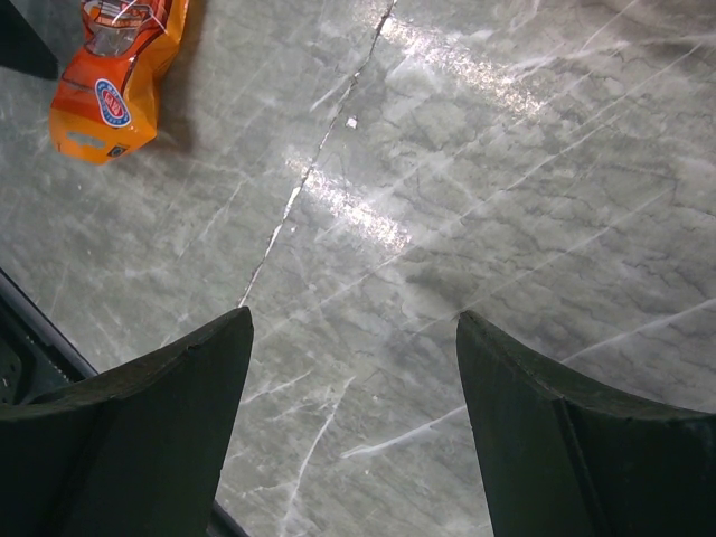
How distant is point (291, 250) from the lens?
23.0cm

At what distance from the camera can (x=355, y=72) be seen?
0.651 ft

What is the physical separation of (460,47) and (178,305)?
8.48 inches

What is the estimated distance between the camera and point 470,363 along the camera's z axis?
0.13 m

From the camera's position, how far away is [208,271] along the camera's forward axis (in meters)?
0.26

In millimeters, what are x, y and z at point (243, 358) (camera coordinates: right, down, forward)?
(-39, 30, 140)

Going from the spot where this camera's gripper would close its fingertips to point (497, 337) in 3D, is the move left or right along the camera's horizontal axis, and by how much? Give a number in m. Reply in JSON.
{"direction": "right", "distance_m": 0.040}

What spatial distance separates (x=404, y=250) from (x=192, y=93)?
14.7 cm

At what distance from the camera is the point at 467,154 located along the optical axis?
0.603 ft

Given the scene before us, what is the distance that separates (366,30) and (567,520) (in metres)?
0.19

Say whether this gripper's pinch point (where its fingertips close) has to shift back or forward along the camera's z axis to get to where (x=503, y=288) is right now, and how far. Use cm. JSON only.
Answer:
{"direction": "forward", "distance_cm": 3.8}

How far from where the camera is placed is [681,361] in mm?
164

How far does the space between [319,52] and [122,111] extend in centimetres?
10.5

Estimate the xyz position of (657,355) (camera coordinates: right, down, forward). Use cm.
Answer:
(11.2, 3.4, 16.7)

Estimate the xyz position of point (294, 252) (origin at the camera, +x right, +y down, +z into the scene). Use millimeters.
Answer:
(-37, -7, 229)

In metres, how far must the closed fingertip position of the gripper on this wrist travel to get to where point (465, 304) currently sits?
0.07

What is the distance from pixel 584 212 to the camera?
16.9cm

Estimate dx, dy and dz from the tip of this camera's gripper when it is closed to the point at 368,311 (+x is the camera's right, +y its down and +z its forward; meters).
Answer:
(0.006, 0.004, 0.068)

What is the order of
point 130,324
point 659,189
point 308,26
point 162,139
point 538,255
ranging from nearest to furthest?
1. point 659,189
2. point 538,255
3. point 308,26
4. point 162,139
5. point 130,324

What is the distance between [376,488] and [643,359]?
14.6 cm

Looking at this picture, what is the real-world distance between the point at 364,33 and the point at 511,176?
91mm

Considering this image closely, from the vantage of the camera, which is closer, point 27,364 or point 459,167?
point 459,167

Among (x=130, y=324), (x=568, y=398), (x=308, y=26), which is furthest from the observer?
(x=130, y=324)

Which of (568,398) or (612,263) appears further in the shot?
(612,263)

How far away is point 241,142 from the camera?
0.23 meters

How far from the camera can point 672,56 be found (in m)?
0.15
